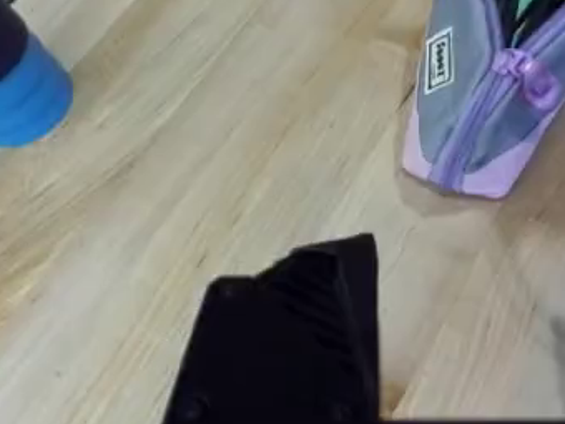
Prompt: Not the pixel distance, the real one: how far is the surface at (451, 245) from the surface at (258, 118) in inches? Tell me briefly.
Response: Close to 6.2 inches.

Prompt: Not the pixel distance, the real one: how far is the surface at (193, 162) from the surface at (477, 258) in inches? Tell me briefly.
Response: Close to 7.7 inches.

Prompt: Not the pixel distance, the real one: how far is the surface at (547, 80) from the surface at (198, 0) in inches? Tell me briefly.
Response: Close to 11.3 inches.

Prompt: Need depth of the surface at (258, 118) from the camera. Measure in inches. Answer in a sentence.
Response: It's about 16.6 inches away.

